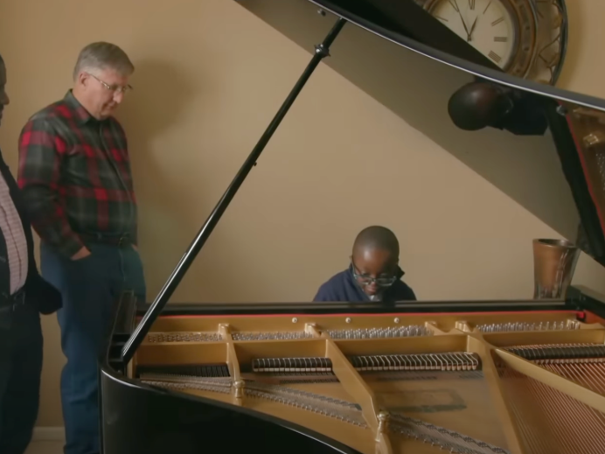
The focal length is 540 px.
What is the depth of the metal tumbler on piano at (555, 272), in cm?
199.9
